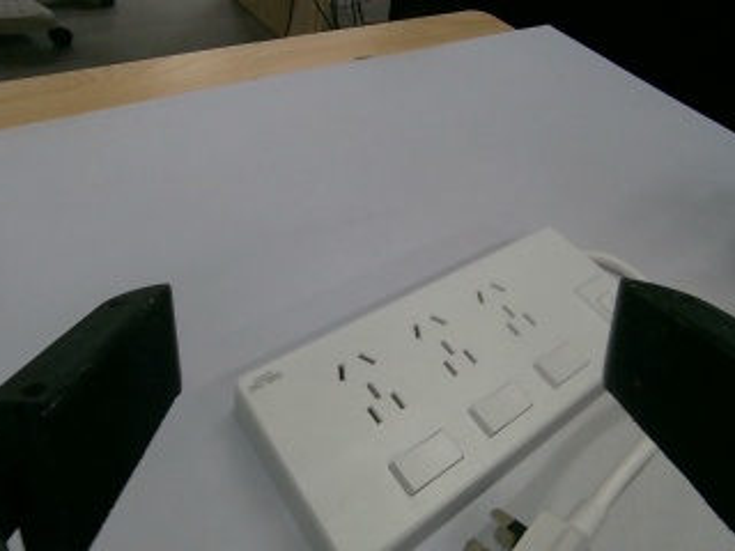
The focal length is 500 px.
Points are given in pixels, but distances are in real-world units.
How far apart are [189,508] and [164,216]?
0.548ft

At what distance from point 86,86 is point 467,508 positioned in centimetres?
41.0

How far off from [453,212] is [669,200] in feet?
0.618

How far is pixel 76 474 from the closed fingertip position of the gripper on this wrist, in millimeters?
68

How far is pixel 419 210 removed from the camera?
0.335 m

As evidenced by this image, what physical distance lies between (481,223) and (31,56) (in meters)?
1.682

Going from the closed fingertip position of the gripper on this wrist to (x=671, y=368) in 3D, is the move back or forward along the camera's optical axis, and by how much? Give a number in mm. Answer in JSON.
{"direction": "back", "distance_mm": 30}

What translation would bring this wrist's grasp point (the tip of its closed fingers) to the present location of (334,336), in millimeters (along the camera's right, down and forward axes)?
(-19, 20, 113)

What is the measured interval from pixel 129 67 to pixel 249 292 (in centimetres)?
28.5

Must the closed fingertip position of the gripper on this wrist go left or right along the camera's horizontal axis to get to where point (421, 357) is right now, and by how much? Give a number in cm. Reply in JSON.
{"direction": "right", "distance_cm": 2.1}

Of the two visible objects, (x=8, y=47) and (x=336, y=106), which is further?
(x=8, y=47)

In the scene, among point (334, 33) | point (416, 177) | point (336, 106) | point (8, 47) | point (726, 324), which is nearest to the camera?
point (726, 324)

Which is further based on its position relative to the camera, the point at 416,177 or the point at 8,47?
the point at 8,47

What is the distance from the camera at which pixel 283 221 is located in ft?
1.000

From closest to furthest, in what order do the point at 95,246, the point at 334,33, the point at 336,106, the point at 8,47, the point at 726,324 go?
1. the point at 726,324
2. the point at 95,246
3. the point at 336,106
4. the point at 334,33
5. the point at 8,47

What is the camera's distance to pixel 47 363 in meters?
0.067

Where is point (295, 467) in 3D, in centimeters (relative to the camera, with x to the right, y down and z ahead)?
(-2.7, 7.2, 18.5)

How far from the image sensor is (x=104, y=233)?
10.69 inches

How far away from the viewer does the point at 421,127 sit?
0.406 metres

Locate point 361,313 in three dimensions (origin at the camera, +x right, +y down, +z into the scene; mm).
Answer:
(-3, 20, 269)

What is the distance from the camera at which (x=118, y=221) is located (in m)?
0.279

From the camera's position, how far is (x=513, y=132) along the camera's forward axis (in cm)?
42.7

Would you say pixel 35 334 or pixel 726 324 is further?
pixel 35 334

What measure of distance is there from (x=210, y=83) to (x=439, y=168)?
0.709ft

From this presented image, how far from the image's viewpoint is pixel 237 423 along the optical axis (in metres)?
0.216

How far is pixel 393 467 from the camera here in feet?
0.628

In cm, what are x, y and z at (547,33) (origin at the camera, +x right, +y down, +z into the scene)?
(21.1, -28.5, 59.6)
